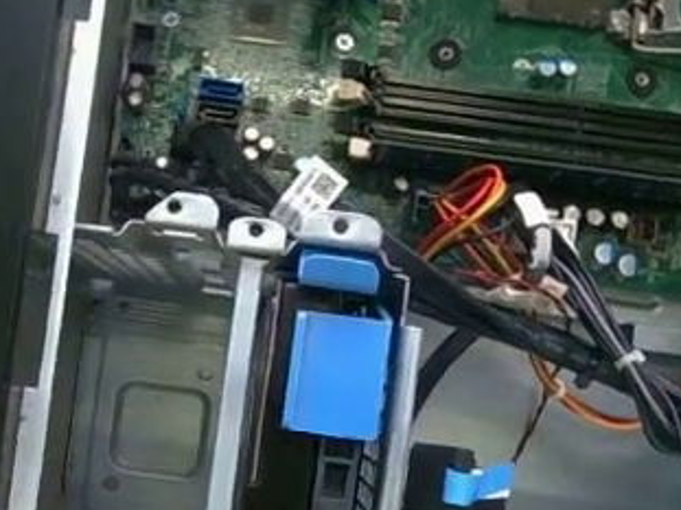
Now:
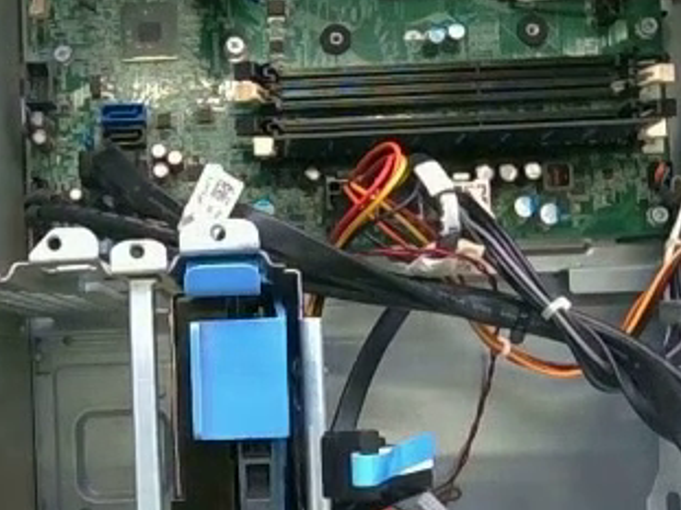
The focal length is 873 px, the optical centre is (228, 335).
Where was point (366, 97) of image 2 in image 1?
[468, 117]
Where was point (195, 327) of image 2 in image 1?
[303, 315]
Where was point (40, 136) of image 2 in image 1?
[135, 98]
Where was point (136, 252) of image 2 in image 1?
[255, 230]
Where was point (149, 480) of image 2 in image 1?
[228, 461]
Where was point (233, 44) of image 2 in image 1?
[342, 41]
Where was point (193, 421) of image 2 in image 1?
[284, 409]
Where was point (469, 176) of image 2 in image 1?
[558, 213]
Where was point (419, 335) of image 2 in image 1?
[473, 364]
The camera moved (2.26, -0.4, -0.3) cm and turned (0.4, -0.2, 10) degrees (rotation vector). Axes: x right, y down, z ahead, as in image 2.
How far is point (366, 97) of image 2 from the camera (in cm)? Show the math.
Same point in image 1: (468, 117)
Lens distortion: small
With the camera's turn undone = (468, 117) rotated by (-0.4, 0.2, -10) degrees = (430, 85)
Parallax in x = 430 - 366 = 64 px
Pixels from centre = 430 - 228 = 202 px
Depth = (focal length × move right - pixels from centre × move ahead) / parallax = (873 × 2.26 - 202 × (-0.3)) / 64 = (1972.98 - (-60.6)) / 64 = 2033.58 / 64 = 31.8 cm
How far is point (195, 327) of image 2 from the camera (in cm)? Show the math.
Same point in image 1: (303, 315)
Lens distortion: small
With the camera's turn undone = (303, 315) rotated by (-0.4, 0.2, -10) degrees = (302, 308)
Parallax in x = 302 - 195 = 107 px
Pixels from centre = 302 - 228 = 74 px
Depth = (focal length × move right - pixels from centre × move ahead) / parallax = (873 × 2.26 - 74 × (-0.3)) / 107 = (1972.98 - (-22.2)) / 107 = 1995.18 / 107 = 18.6 cm
